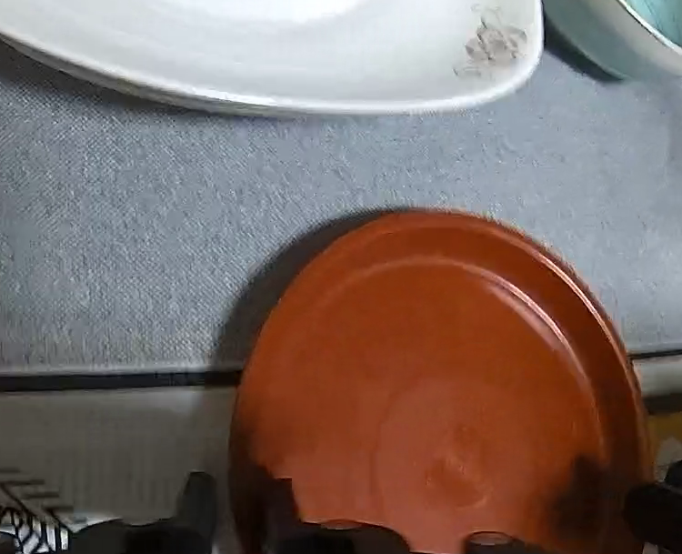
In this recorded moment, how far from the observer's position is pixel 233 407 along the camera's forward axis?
0.548 feet

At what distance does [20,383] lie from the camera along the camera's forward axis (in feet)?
0.479

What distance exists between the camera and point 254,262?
0.592ft

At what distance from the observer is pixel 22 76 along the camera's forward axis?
0.167m

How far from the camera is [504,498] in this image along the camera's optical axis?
188 millimetres

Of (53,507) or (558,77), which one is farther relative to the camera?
(558,77)

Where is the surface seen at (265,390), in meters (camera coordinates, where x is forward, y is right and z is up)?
(0.163, -0.018, -0.027)

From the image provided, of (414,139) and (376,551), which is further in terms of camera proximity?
(414,139)

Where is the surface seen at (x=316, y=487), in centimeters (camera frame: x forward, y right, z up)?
(16.4, -0.5, -5.1)

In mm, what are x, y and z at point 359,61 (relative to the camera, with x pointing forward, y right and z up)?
(197, 7, 64)

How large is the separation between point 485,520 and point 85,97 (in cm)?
16.1

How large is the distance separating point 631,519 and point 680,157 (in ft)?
0.567

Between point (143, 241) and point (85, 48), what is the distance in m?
0.051

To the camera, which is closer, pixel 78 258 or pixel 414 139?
pixel 78 258

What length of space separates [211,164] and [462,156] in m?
0.086

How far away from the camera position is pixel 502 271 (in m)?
0.202

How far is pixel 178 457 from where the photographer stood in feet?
0.517

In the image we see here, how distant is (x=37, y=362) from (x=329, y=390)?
0.236 feet

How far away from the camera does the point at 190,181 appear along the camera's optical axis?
0.179 m

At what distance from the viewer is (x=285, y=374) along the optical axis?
166 millimetres

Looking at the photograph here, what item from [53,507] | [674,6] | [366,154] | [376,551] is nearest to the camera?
[376,551]

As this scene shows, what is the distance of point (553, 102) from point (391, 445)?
15.5 cm

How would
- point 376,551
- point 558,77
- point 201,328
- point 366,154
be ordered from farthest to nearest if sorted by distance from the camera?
point 558,77
point 366,154
point 201,328
point 376,551
